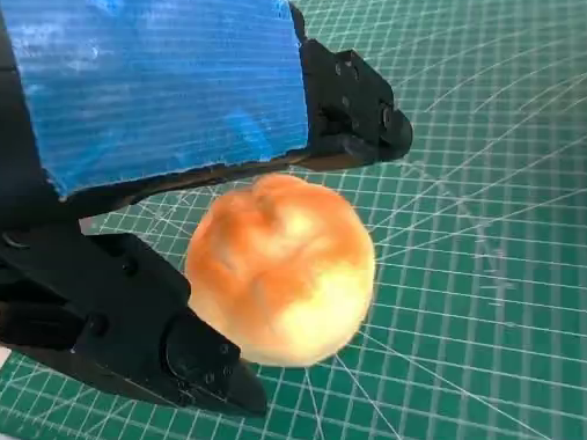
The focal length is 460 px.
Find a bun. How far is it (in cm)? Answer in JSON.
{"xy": [281, 270], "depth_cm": 15.4}
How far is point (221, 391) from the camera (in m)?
0.098
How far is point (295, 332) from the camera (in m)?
0.150
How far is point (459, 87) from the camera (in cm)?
24.6
